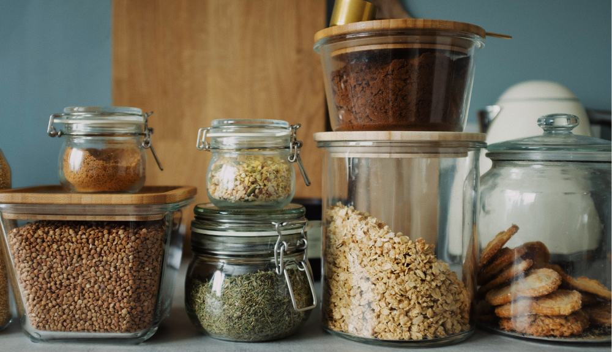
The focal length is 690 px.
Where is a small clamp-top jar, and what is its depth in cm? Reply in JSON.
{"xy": [250, 273], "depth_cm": 60.0}
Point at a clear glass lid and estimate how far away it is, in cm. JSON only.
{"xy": [248, 230], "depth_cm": 60.8}
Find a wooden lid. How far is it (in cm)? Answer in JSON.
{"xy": [399, 27], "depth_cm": 58.6}
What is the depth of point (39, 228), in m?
0.59
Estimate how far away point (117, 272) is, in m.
0.58
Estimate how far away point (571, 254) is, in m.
0.62
